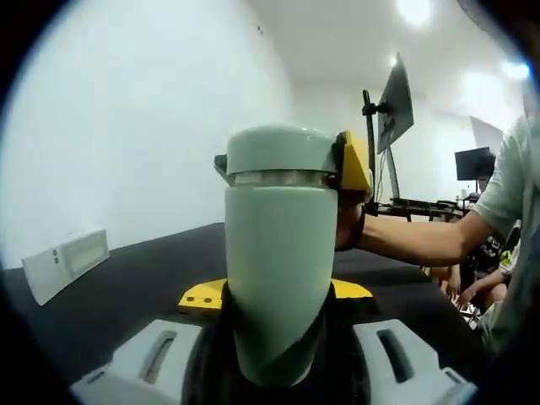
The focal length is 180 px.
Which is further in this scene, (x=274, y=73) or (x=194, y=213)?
(x=274, y=73)

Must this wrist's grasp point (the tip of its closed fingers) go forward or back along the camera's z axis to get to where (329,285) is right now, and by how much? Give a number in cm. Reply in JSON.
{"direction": "back", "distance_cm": 3.4}

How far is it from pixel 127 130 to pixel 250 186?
0.493m

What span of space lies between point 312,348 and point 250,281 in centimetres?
6.6

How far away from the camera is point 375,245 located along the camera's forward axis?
216 mm

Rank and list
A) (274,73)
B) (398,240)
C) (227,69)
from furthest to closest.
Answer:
(274,73), (227,69), (398,240)

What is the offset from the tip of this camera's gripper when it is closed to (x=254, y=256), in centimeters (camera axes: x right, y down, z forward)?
(-0.5, -2.8, -5.2)

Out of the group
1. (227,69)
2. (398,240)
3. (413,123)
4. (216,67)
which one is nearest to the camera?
(398,240)

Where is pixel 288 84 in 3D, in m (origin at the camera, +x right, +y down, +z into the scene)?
(0.184, -1.460, 1.853)

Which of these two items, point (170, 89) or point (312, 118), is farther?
point (312, 118)

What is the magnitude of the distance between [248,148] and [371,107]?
0.945 m

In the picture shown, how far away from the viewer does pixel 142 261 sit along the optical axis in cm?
27.8

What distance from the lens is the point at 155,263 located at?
0.282 meters

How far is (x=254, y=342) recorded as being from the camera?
7.6cm

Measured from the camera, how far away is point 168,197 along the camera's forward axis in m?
0.504

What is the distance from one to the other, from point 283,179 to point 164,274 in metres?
0.289

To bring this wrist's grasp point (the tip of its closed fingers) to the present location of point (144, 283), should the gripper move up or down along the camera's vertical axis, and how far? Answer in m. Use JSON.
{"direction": "down", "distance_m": 0.074}

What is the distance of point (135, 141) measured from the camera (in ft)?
1.180

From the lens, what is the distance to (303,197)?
6.9 cm

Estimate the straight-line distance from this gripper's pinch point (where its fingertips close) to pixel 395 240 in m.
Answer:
0.197

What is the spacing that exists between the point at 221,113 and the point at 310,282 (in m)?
0.847

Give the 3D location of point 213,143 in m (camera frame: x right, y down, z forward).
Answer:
(-0.258, -0.257, 0.716)

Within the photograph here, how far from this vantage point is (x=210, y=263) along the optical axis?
318 millimetres

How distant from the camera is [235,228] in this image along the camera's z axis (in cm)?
7.6

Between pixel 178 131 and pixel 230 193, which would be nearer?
pixel 230 193

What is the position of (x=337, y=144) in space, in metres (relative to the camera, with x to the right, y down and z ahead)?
(0.030, -0.027, 0.076)

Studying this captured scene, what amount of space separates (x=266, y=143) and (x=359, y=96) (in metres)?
2.660
